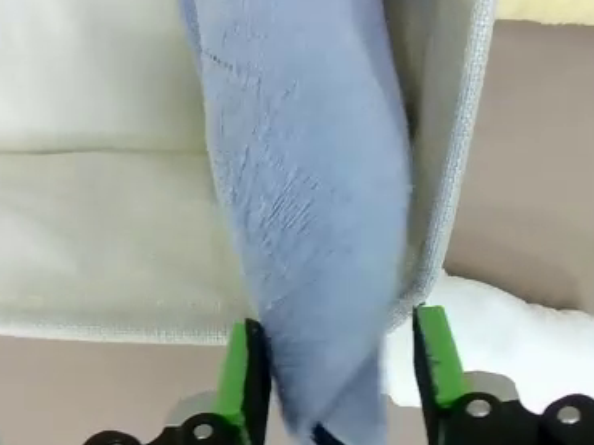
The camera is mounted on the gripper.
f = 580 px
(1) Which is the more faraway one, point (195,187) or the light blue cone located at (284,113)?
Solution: Point (195,187) is farther.
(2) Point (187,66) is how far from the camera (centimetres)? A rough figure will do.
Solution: I'd say 29 centimetres.
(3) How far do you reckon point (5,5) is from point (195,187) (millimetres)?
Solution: 138 millimetres or so.
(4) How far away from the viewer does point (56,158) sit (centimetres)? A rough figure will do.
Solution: I'd say 29 centimetres.
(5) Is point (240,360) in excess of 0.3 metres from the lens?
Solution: no
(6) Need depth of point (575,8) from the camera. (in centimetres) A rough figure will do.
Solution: 22 centimetres or so.
